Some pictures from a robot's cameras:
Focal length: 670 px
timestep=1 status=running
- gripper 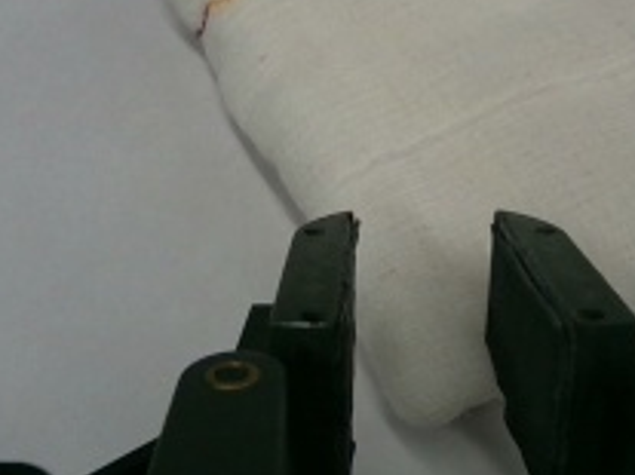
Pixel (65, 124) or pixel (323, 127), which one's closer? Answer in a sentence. From the camera's viewpoint, the closer of pixel (323, 127) and pixel (65, 124) is pixel (323, 127).
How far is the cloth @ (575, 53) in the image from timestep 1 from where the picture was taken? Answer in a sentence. The cloth @ (575, 53) in the image from timestep 1 lies at roughly 5.2 inches from the camera.
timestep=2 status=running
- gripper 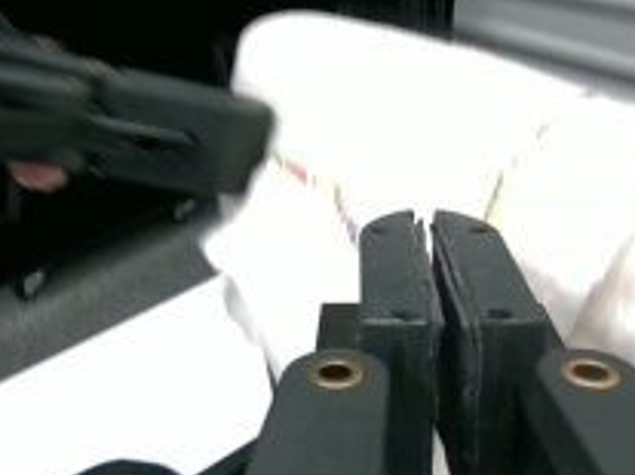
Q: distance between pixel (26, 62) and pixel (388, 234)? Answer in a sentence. Pixel (26, 62) and pixel (388, 234) are 5.0 inches apart.
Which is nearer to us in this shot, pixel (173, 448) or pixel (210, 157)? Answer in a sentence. Between pixel (173, 448) and pixel (210, 157), the one closer to the camera is pixel (210, 157).
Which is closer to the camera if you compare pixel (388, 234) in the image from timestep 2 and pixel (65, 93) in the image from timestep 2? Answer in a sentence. Of pixel (388, 234) in the image from timestep 2 and pixel (65, 93) in the image from timestep 2, the camera is closer to pixel (388, 234) in the image from timestep 2.
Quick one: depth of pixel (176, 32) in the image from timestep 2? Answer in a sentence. Looking through the camera, pixel (176, 32) in the image from timestep 2 is about 53.4 inches away.
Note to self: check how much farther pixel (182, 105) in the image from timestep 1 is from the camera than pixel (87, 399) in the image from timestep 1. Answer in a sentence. The range offset of pixel (182, 105) in the image from timestep 1 beyond pixel (87, 399) in the image from timestep 1 is 1.1 inches.
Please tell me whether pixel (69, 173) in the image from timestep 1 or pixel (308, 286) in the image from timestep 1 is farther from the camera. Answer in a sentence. Between pixel (69, 173) in the image from timestep 1 and pixel (308, 286) in the image from timestep 1, the one lying at greater depth is pixel (69, 173) in the image from timestep 1.
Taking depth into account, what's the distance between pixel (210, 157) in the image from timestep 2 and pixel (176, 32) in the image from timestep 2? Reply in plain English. Straight-line distance, pixel (210, 157) in the image from timestep 2 to pixel (176, 32) in the image from timestep 2: 50.1 inches.
